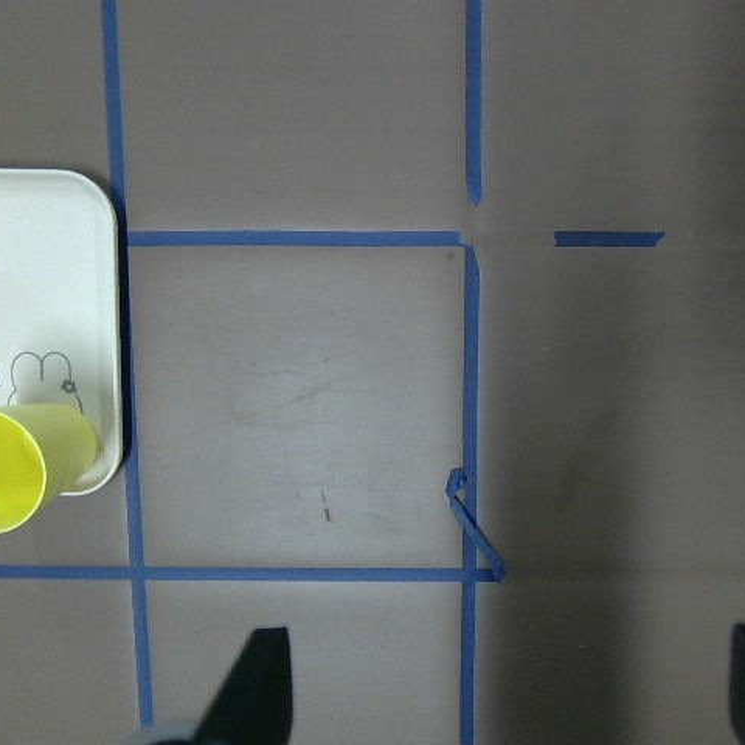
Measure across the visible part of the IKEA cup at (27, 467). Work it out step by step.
Real size: about 7.2 cm
Opposite edges: (27, 404), (27, 519)
Size in pixels = 519 - 404 = 115 px
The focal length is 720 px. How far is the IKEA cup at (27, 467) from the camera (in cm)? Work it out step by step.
Distance = focal length * real size / size in pixels = 720 * 7.2 / 115 = 45.1 cm
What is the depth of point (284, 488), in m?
0.510
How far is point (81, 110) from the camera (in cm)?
47.6
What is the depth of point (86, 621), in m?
0.523
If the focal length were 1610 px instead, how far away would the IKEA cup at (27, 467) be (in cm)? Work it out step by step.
Distance = focal length * real size / size in pixels = 1610 * 7.2 / 115 = 100.8 cm
